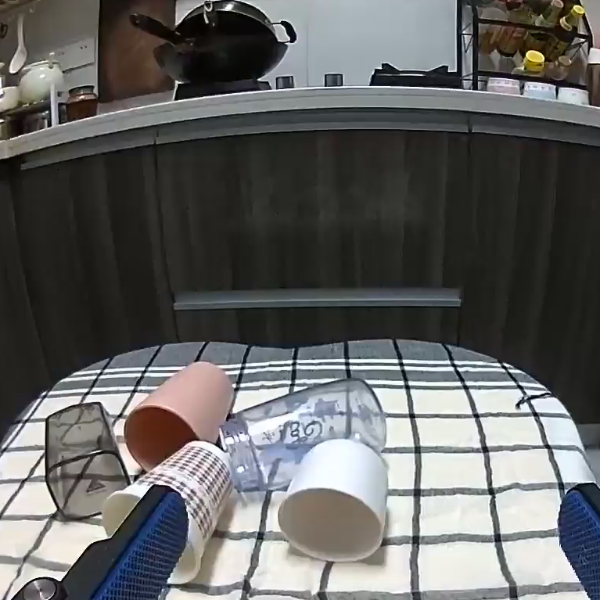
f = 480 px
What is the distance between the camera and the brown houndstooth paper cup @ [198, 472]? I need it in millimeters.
309 mm

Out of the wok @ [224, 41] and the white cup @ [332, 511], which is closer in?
the white cup

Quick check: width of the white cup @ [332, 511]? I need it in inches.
2.5 in

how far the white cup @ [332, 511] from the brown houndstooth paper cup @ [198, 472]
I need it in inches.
3.8 in

